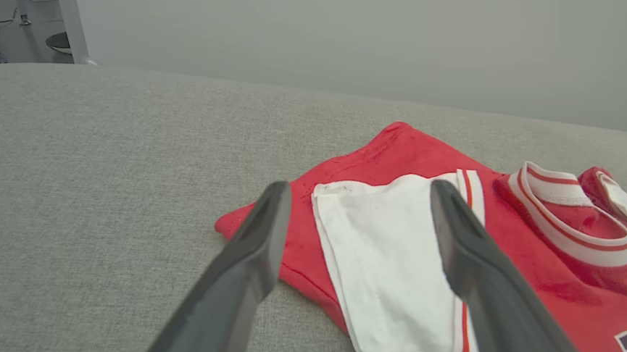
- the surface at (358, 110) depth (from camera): 396 millimetres
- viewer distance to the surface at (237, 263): 78 millimetres
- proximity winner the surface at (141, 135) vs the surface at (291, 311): the surface at (291, 311)
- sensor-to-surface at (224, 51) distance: 638 millimetres
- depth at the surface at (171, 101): 355 millimetres
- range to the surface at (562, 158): 371 millimetres
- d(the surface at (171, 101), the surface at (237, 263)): 316 millimetres
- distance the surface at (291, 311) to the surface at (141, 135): 199 millimetres
